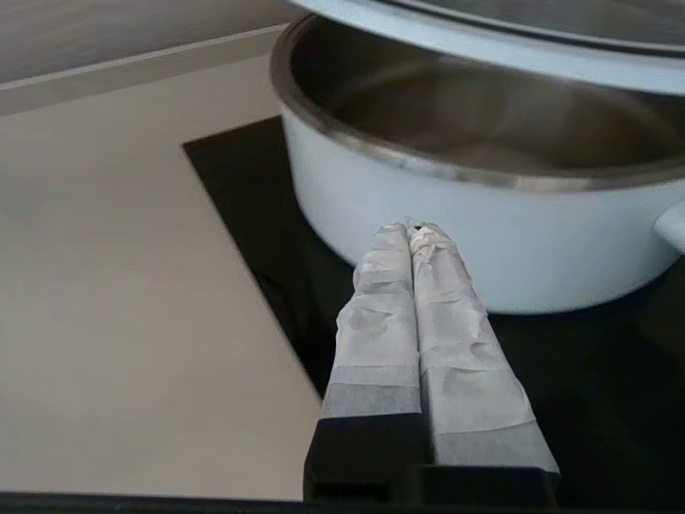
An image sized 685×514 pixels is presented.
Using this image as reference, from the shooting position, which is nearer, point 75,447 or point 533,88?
point 75,447

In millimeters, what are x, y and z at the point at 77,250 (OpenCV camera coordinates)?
(-198, -4, 355)

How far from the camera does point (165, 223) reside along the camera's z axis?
37.2cm

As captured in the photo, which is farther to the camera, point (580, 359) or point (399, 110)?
point (399, 110)

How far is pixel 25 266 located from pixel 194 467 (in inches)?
8.61

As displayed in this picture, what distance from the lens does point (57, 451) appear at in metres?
0.246

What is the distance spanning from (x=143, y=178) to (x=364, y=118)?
0.205 meters

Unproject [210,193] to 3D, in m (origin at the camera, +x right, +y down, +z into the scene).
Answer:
(-0.111, -0.054, 0.395)

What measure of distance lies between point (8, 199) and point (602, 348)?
1.564 feet

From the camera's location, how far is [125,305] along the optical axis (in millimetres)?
313

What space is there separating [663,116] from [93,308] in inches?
17.20

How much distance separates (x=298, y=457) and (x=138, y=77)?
1.636ft

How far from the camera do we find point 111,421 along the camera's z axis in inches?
10.03

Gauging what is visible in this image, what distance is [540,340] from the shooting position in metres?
0.268

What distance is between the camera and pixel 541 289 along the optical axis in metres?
0.260

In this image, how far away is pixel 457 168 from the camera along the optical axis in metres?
0.216

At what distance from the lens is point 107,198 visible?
0.400 metres

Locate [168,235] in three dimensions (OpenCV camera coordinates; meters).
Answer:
(-0.133, -0.016, 0.360)

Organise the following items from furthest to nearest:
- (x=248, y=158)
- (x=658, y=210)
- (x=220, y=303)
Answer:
(x=248, y=158), (x=220, y=303), (x=658, y=210)

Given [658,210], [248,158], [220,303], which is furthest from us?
[248,158]

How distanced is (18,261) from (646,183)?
1.350 feet

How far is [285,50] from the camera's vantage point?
1.109ft

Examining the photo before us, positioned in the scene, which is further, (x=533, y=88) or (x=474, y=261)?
(x=533, y=88)
